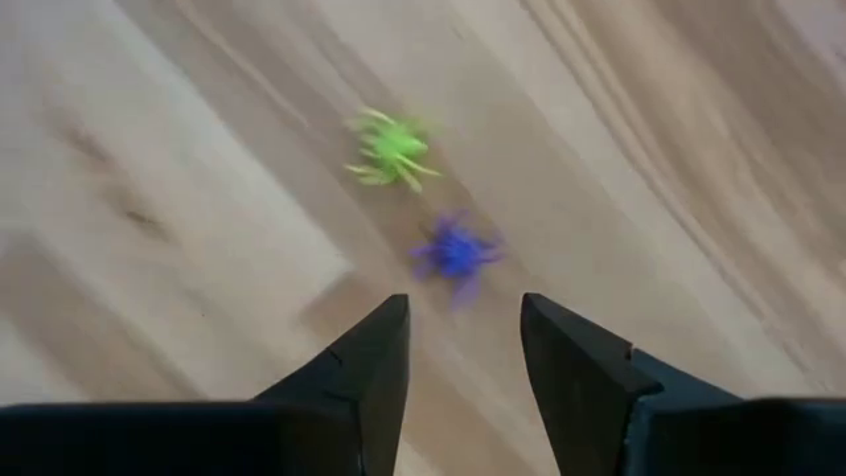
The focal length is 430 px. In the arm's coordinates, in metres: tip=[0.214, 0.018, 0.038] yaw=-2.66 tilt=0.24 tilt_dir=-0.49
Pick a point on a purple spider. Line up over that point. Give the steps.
Purple spider: at (455, 251)
Going straight down, the gripper lands at: (477, 267)
Gap right in the picture ~ -0.008 m
Gap up in the picture ~ 0.006 m
Picture right, in the arm's axes = (cos(yaw), sin(yaw)) = (cos(-2.66), sin(-2.66)) = (-0.886, -0.463)
Picture up, in the arm's axes = (-sin(yaw), cos(yaw)) = (0.463, -0.886)
Move = gap right * picture right + gap up * picture up = -0.008 * (-0.886, -0.463) + 0.006 * (0.463, -0.886) = (0.010, -0.002) m
Target = tip + move = (0.214, 0.018) + (0.010, -0.002) = (0.224, 0.016) m
Length of the move = sqrt(0.010**2 + (-0.002)**2) = 0.010 m
Lined up before the move (within 0.02 m)? 0.010 < 0.02, so yes
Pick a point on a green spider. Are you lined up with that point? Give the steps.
Green spider: at (390, 146)
Going straight down, the gripper lands at: (477, 267)
Gap right in the picture ~ -0.031 m
Gap up in the picture ~ 0.044 m
Picture right, in the arm's axes = (cos(yaw), sin(yaw)) = (cos(-2.66), sin(-2.66)) = (-0.886, -0.463)
Picture up, in the arm's axes = (-sin(yaw), cos(yaw)) = (0.463, -0.886)
Move = gap right * picture right + gap up * picture up = -0.031 * (-0.886, -0.463) + 0.044 * (0.463, -0.886) = (0.048, -0.025) m
Target = tip + move = (0.214, 0.018) + (0.048, -0.025) = (0.262, -0.007) m
Length of the move = sqrt(0.048**2 + (-0.025)**2) = 0.054 m
Lined up (within 0.02 m)? 0.054 >= 0.02, so no
